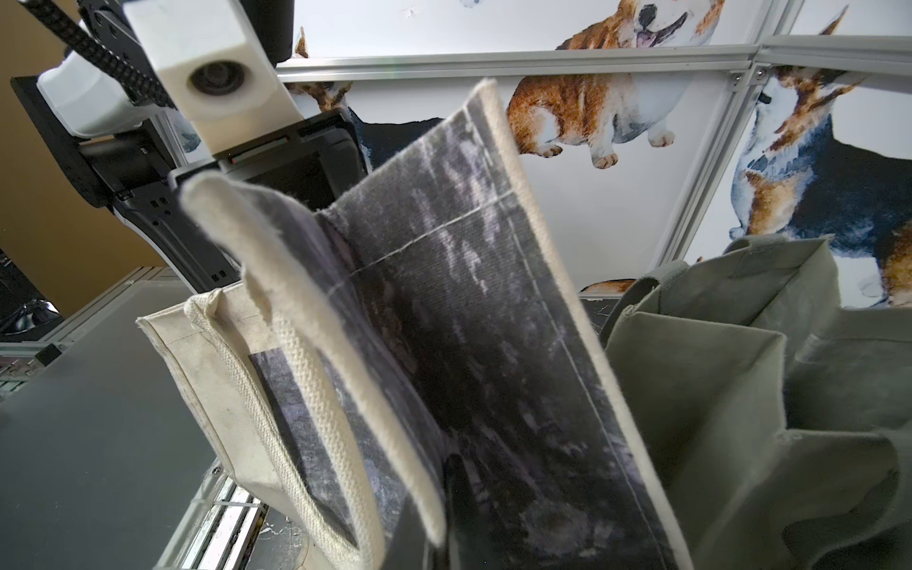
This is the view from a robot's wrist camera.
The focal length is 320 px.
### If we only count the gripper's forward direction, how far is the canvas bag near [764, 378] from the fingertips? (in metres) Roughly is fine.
Estimated 0.10 m.

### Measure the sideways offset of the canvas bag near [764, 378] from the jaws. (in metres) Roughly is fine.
Estimate: 0.20 m to the right.

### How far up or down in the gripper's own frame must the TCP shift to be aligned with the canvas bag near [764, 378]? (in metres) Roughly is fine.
It's 0.05 m down.

